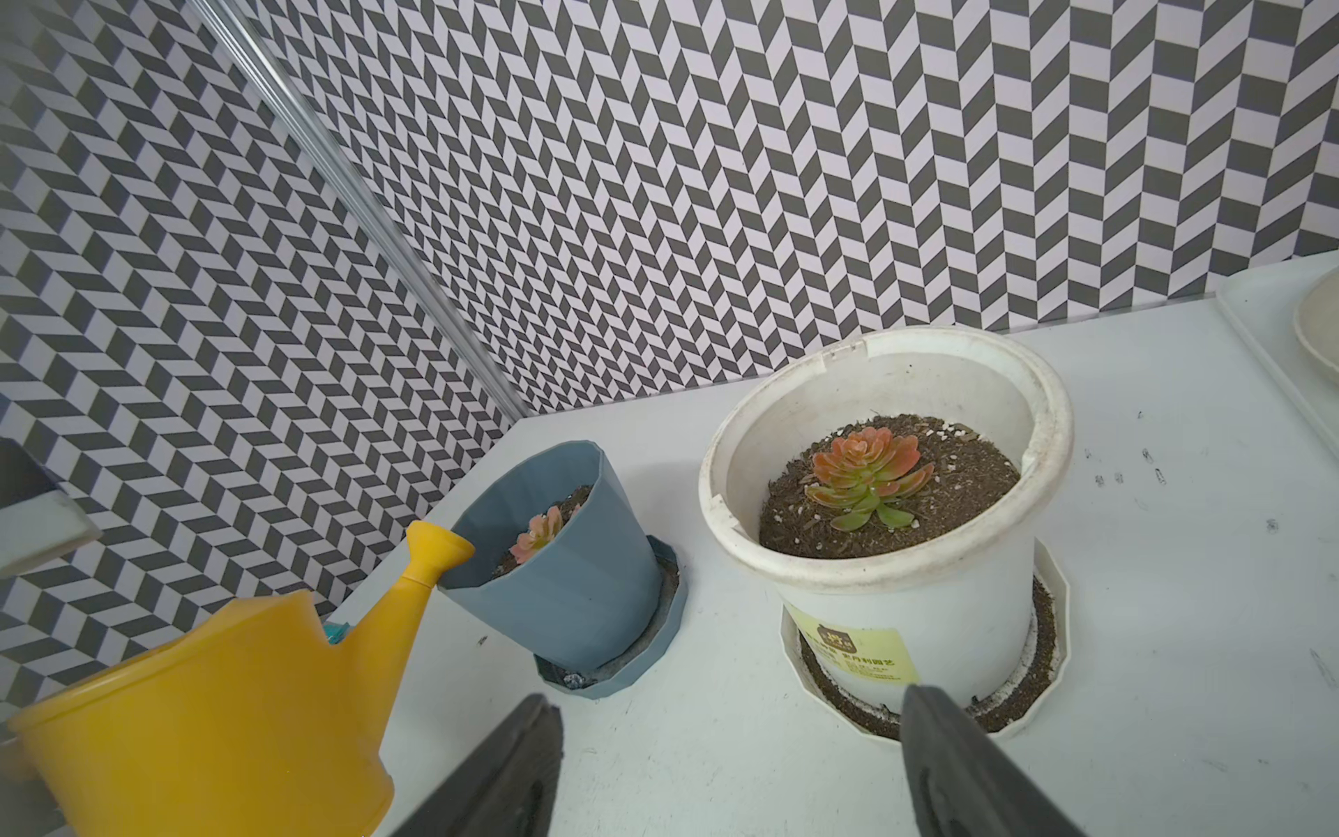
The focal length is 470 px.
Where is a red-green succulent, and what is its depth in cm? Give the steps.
Location: (867, 478)
Endpoints: (857, 528), (882, 427)
Span in the image = √((882 − 857)² + (528 − 427)²) = 104 px
Real span ≈ 5.3 cm
Distance from the camera = focal length × real span ÷ span in the image = 470 × 5.3 ÷ 104 = 24.0 cm
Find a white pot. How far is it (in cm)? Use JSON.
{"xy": [927, 608], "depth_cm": 18.0}
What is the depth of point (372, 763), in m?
0.255
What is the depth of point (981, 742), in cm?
7.4
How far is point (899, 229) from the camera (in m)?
0.451
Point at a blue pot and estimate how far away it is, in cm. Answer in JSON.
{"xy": [574, 602], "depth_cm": 29.9}
